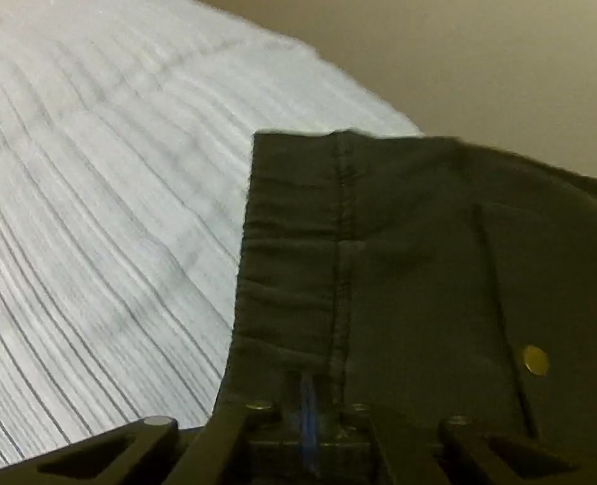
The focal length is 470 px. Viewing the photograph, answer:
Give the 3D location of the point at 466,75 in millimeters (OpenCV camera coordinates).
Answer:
(391, -398, 1028)

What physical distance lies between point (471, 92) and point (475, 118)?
0.064 meters

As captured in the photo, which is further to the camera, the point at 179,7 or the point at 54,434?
the point at 179,7

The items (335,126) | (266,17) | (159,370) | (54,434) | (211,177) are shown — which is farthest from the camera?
(266,17)

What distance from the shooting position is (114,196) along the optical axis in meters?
0.295

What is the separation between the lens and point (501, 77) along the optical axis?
96.9 cm

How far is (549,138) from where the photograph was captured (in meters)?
0.965

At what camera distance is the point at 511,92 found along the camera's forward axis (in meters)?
0.973

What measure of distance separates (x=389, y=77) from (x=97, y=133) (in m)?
0.982

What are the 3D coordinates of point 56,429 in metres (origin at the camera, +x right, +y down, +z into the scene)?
(-0.117, 0.088, 0.194)

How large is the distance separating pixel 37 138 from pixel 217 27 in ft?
0.785

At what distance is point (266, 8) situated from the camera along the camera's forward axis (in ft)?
4.227

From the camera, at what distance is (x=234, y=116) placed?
1.219ft

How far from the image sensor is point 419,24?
1028mm

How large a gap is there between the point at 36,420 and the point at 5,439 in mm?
20

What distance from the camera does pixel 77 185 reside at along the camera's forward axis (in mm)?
296

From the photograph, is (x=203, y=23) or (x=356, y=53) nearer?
(x=203, y=23)

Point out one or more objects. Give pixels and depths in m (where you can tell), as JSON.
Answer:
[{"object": "dark garment", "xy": [442, 272]}, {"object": "bed", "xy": [2, 184], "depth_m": 0.284}]
